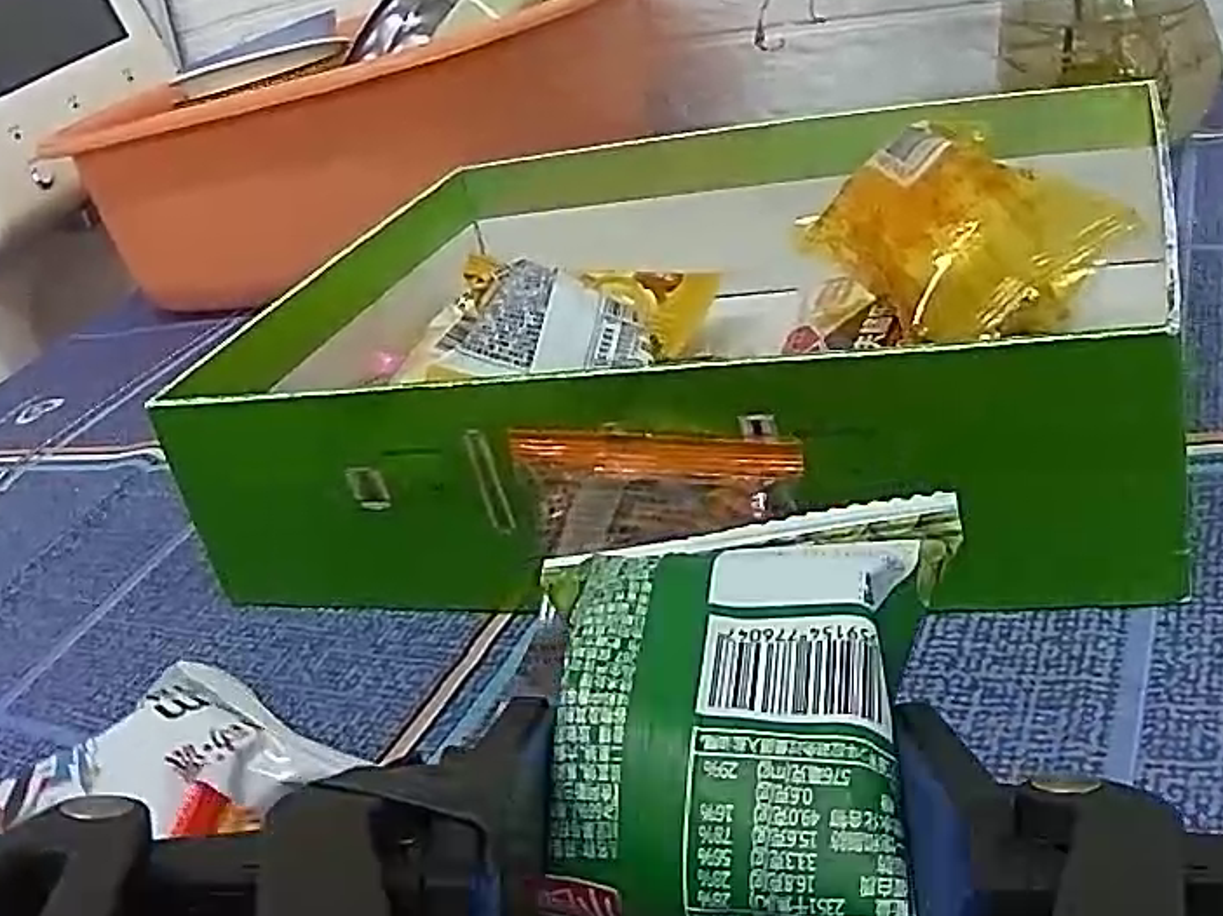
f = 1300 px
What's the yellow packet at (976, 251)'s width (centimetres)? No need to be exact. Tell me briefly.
The width of the yellow packet at (976, 251) is 5 cm.

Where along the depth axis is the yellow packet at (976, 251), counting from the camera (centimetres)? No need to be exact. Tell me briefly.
The yellow packet at (976, 251) appears at a camera distance of 33 cm.

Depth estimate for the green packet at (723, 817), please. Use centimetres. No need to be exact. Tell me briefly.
The green packet at (723, 817) sits 12 cm from the camera.

